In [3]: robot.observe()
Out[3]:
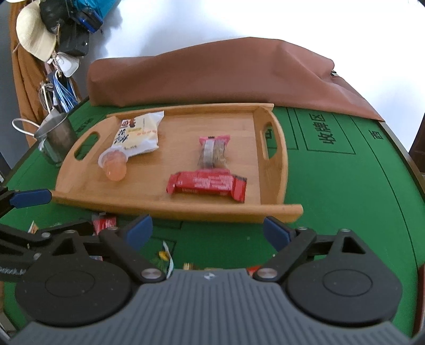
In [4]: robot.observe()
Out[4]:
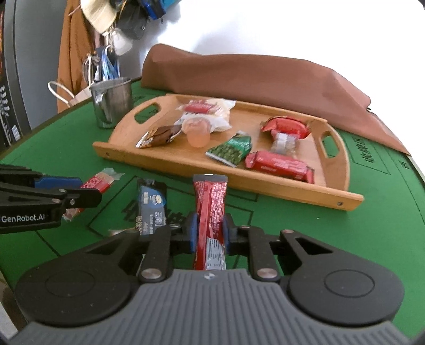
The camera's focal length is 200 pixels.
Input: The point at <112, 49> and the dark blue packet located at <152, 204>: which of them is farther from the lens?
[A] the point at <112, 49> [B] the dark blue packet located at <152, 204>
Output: A
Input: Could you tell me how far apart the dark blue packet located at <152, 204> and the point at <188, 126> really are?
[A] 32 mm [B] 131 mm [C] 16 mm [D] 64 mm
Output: B
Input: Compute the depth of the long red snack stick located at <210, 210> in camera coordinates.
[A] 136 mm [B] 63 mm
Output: A
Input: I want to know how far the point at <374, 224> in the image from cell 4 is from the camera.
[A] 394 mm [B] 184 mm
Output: B
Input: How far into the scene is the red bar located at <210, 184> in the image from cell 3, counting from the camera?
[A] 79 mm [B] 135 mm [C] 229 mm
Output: C
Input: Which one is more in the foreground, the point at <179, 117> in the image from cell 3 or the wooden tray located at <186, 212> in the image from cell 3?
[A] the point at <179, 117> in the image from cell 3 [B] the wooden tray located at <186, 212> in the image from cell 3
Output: B
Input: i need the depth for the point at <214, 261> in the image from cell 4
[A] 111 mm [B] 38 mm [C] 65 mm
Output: A
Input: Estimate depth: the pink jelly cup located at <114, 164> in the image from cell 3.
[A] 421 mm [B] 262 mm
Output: B
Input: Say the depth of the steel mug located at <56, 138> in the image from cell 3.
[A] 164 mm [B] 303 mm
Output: B
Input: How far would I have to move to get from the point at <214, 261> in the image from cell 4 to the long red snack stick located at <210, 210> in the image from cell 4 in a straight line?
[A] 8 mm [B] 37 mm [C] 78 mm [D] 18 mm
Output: B
